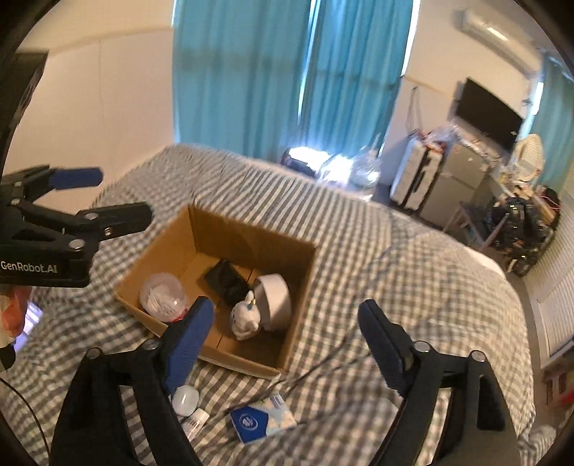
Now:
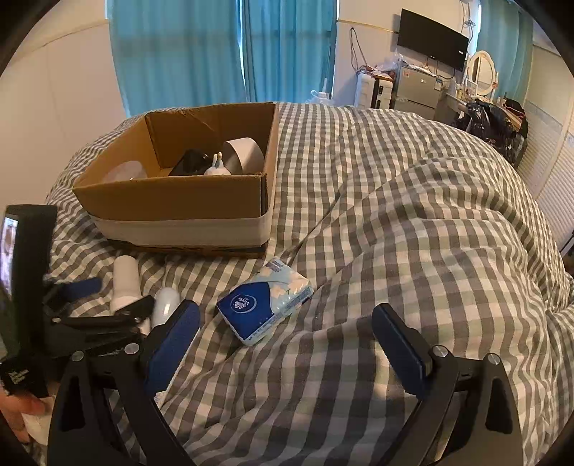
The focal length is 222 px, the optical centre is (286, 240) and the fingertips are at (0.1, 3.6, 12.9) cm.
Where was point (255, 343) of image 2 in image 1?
[250, 444]
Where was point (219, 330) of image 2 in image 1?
[227, 426]
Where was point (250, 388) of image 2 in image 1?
out of view
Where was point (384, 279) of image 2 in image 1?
[338, 443]
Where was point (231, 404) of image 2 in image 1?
out of view
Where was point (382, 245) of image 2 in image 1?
[355, 408]
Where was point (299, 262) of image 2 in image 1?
[293, 398]
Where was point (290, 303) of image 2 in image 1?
[278, 431]
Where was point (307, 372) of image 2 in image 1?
out of view
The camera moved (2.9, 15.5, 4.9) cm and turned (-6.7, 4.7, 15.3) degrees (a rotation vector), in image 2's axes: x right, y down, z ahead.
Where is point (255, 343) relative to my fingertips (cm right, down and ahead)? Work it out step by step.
Same point in image 1: (250, 444)
Lens distortion: too large to triangulate
Estimated depth ≈ 16.2 cm
Right of the camera ≈ -2.5 cm
Down from the camera ≈ 8.2 cm
From the fingertips = (right, down, depth) − fingertips = (-2.5, 8.2, 16.2) − (0.1, 3.6, 12.9) = (-2.6, 4.6, 3.3) cm
If I closed now, would that point be between the fingertips? no
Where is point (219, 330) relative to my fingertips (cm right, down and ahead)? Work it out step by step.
Same point in image 1: (227, 426)
Lens distortion: too large to triangulate
Estimated depth ≈ 18.2 cm
Right of the camera ≈ -6.1 cm
Down from the camera ≈ 8.1 cm
From the fingertips = (right, down, depth) − fingertips = (-6.1, 8.1, 18.2) − (0.1, 3.6, 12.9) = (-6.2, 4.5, 5.3) cm
If I closed now, would that point be between the fingertips? no
